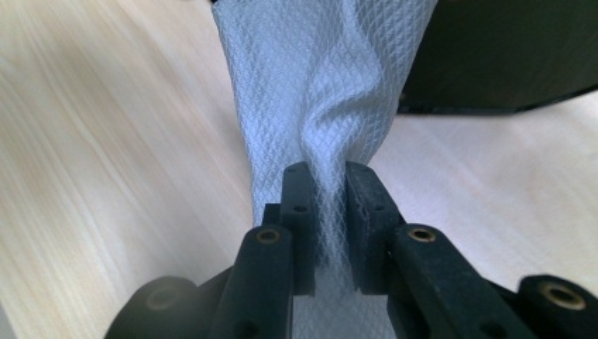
Nearer to camera: the surface at (450, 122), or the surface at (270, 163)? -> the surface at (270, 163)
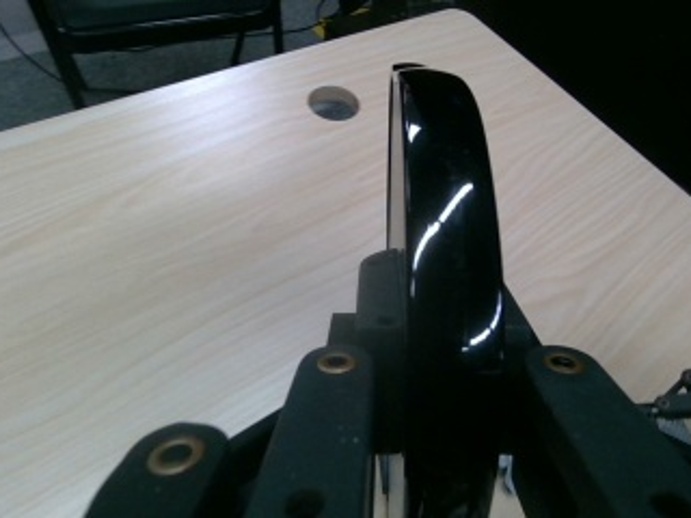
Nearer to camera: the surface at (627, 367), or the surface at (486, 372)? -> the surface at (486, 372)
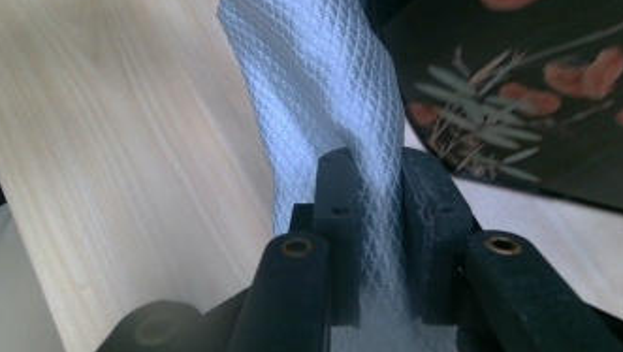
Nearer to camera: the surface at (575, 351), or the surface at (401, 224)? -> the surface at (575, 351)
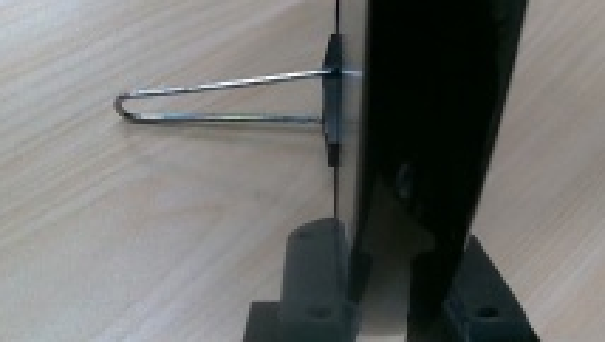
Nearer to camera: the surface at (190, 108), or the surface at (394, 179)? -> the surface at (394, 179)
